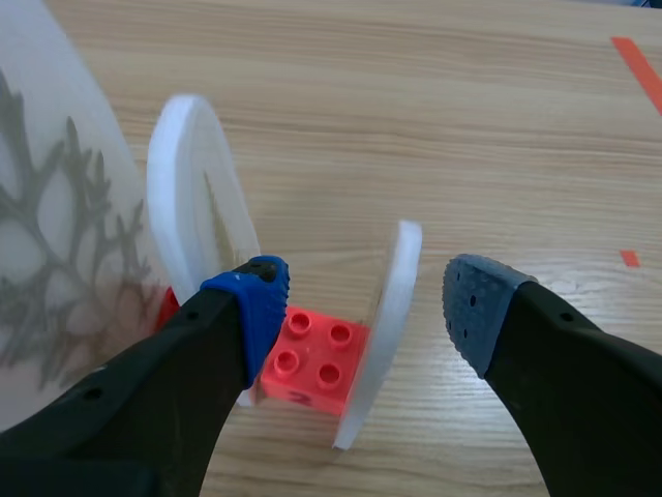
Given the red brick at (316, 360) and the spot at pixel (374, 282), return the one farther from the camera. Reply in plain English.
The more distant is the spot at pixel (374, 282).
What is the depth value of the spot at pixel (240, 410)? Reply in plain English.
That's 15.5 cm.
What is the distance between the camera and the spot at pixel (444, 198)? Reply in plain English.
Roughly 22.5 cm from the viewpoint.
The spot at pixel (459, 428) is how far from the camera? Reply in plain English.
I'd estimate 15.8 cm.
From where this photo was taken, how far away is the spot at pixel (561, 218)? Reply in plain English.
I'd say 22.3 cm.
